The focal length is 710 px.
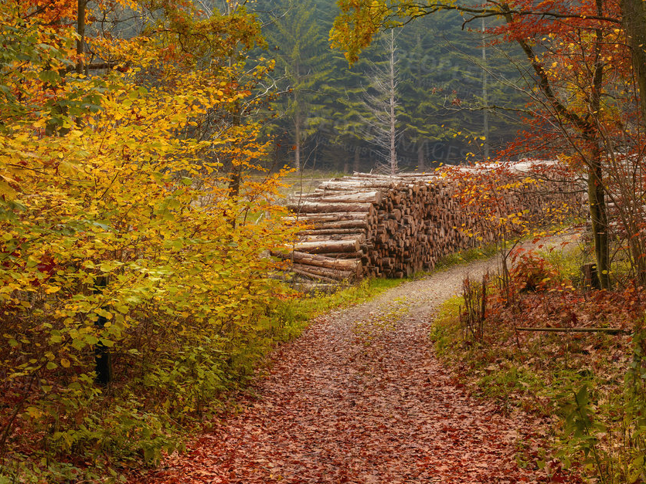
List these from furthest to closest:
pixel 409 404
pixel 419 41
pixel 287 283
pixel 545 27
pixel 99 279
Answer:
pixel 419 41 → pixel 287 283 → pixel 545 27 → pixel 409 404 → pixel 99 279

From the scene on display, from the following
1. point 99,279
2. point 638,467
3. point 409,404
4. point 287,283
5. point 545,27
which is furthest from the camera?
point 287,283

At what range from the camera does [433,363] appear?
33.6ft

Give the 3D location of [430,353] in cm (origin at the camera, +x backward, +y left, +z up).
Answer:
(-1088, -166, -168)

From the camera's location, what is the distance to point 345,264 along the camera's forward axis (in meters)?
17.0

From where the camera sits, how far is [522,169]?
1375 centimetres

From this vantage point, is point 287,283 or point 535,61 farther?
point 287,283

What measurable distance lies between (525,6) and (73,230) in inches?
357

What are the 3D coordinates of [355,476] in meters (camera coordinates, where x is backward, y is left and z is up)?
(-6.36, -0.30, -2.02)

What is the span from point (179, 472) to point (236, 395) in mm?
2330

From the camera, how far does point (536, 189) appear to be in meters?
20.8

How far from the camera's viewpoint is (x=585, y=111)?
36.0 feet

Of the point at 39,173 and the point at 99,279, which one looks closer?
the point at 39,173

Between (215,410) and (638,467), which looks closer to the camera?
(638,467)

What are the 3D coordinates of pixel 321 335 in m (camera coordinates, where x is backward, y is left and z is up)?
(-12.51, 0.01, -1.59)

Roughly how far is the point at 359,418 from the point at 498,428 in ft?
5.47

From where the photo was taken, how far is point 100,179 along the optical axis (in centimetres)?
612

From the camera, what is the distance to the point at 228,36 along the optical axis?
11.7 m

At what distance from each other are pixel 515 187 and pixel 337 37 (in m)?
4.29

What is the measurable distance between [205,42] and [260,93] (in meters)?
1.63

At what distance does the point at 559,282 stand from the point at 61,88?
9355mm

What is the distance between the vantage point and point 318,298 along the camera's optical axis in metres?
15.7

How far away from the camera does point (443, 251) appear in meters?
22.8
